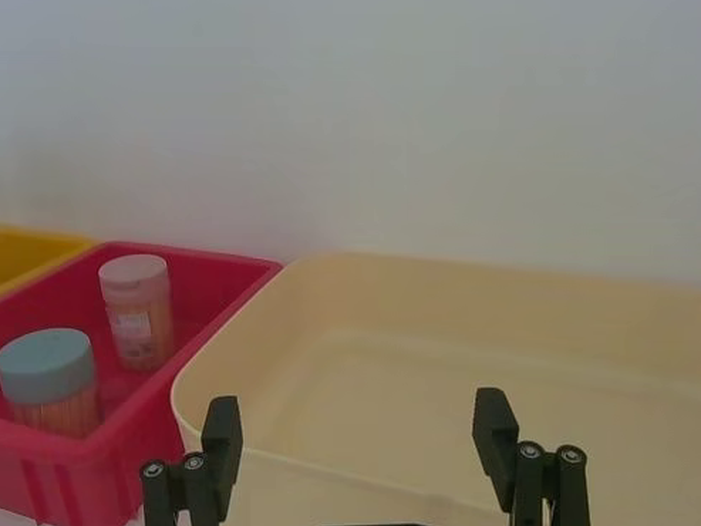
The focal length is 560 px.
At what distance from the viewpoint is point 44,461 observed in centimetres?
25.7

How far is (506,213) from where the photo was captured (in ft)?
1.381

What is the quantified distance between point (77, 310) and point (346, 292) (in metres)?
0.224

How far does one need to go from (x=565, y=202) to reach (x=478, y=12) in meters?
0.143

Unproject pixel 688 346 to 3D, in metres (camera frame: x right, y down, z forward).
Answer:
(0.244, 0.060, 0.404)

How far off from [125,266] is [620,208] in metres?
0.359

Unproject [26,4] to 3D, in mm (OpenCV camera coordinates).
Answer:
(-266, -212, 456)

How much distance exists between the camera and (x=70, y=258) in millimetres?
460

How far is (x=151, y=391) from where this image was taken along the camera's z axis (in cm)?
30.3

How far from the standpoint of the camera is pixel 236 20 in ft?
1.382

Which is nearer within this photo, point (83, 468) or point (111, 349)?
point (83, 468)

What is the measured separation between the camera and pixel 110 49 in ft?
1.490

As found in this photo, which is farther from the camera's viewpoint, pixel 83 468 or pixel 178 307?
pixel 178 307

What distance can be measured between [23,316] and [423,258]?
1.003 feet

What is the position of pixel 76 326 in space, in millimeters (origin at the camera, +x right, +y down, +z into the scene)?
(-228, 53, 454)

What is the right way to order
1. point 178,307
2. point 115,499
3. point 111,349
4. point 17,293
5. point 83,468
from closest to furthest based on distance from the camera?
point 83,468 → point 115,499 → point 17,293 → point 111,349 → point 178,307

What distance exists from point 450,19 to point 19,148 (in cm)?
39.9

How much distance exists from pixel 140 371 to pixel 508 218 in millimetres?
303

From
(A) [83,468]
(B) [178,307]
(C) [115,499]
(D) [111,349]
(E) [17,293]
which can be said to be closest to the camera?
(A) [83,468]

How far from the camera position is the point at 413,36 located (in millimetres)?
392

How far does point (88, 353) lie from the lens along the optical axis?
31.0 cm

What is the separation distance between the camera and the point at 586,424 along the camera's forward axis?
361 mm
